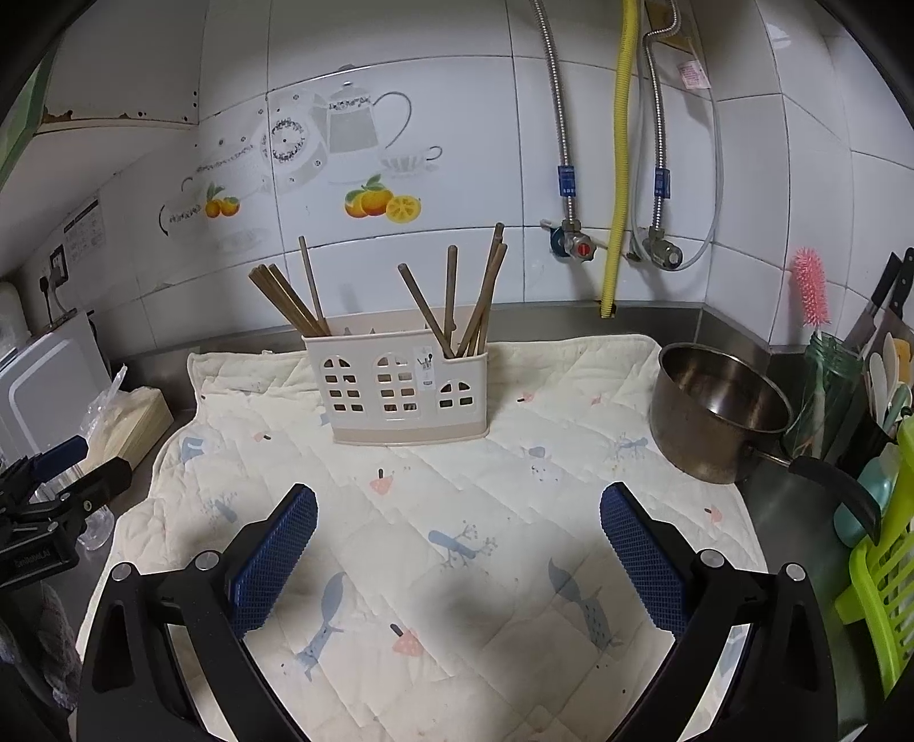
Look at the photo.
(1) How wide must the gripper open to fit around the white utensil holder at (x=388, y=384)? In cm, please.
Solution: I'd put it at 18.7 cm.
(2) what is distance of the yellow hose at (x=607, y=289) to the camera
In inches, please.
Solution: About 18.0 in.
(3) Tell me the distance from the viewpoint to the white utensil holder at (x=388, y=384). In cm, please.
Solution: That's 36.8 cm.
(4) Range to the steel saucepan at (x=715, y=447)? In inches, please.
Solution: 10.9 in.
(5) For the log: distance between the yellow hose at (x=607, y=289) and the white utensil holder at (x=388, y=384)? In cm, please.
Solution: Best guess: 33.1 cm.
